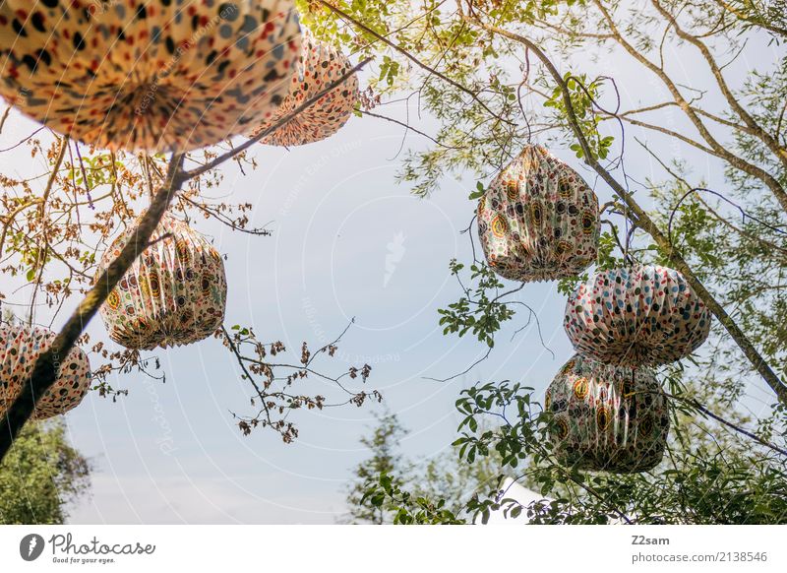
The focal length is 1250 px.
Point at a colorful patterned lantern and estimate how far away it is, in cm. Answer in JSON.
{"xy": [636, 317], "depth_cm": 333.7}
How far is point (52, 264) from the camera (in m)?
3.663
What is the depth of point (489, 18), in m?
4.086
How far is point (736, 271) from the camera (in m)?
4.147
